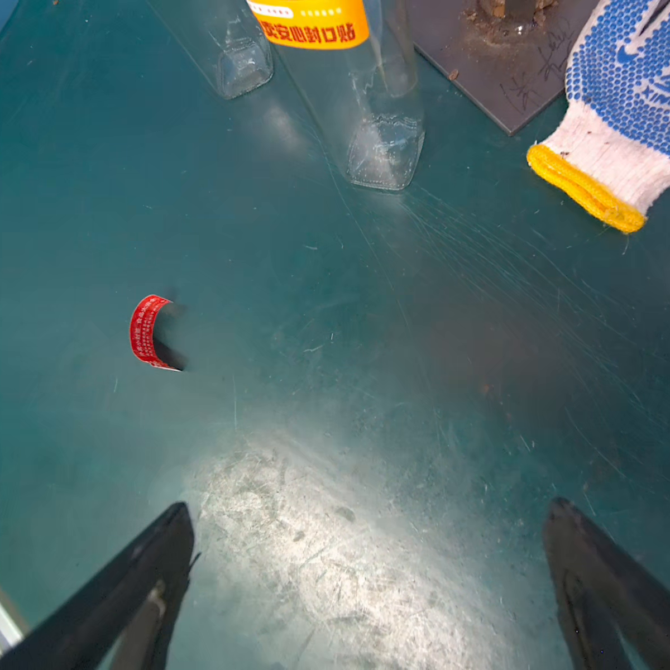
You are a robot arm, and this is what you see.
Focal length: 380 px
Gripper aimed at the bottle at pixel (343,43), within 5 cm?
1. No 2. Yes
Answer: 1
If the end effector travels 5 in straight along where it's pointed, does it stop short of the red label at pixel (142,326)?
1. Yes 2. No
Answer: 1
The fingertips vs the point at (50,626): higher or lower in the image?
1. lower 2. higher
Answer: 2
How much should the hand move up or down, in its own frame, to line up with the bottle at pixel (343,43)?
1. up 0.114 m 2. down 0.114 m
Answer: 1
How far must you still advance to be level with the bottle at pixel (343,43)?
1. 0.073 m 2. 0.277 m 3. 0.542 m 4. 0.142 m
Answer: 4
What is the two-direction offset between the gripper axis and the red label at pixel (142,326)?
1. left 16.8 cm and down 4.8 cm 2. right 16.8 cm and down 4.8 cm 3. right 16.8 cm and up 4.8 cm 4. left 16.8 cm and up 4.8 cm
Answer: 1
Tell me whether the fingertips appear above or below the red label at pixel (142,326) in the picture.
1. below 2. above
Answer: 1
